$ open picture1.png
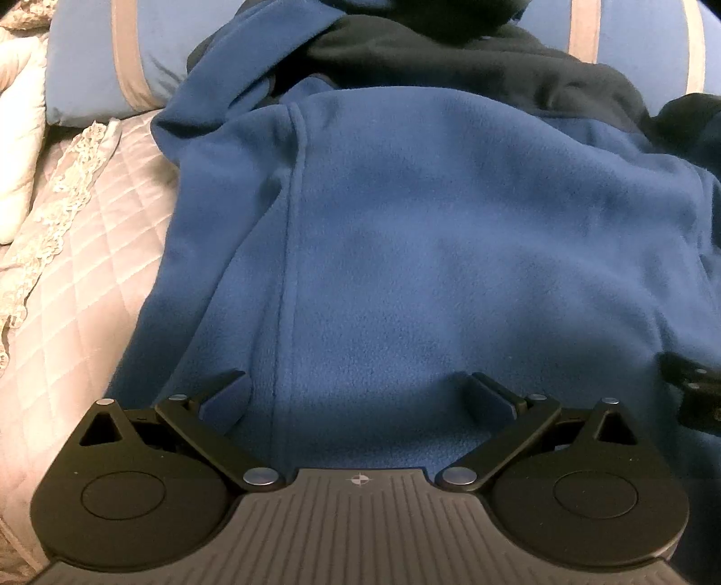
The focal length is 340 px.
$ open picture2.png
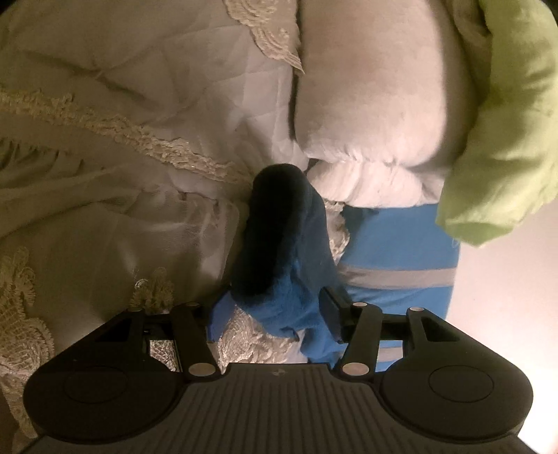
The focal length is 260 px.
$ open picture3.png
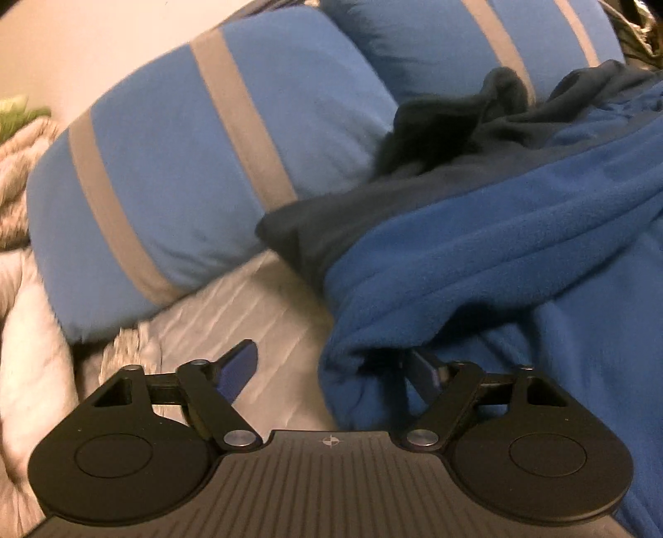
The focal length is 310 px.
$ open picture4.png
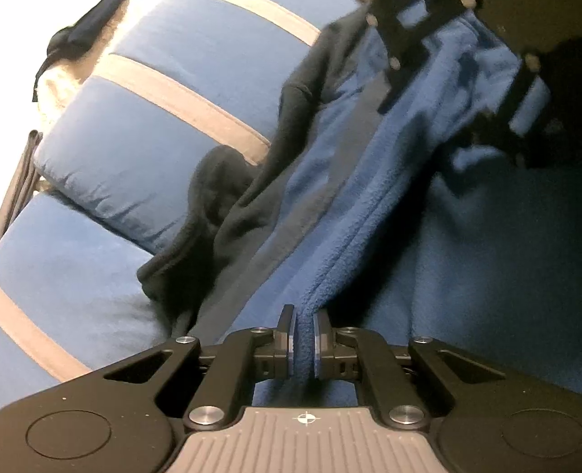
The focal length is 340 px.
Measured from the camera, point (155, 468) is 45 mm away.
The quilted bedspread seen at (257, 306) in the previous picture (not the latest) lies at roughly 302 mm from the camera.
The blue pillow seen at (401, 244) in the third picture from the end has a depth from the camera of 503 mm.
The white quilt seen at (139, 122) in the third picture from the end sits 96 mm from the camera.
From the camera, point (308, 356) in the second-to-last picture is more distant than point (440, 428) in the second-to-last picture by 165 mm.
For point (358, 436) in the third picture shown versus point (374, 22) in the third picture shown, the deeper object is point (374, 22) in the third picture shown.
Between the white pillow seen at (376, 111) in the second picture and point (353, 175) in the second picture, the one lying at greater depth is point (353, 175) in the second picture.
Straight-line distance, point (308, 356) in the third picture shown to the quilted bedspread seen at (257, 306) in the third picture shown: 98 mm.
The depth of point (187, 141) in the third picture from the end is 130 mm.
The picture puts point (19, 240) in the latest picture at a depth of 353 mm.
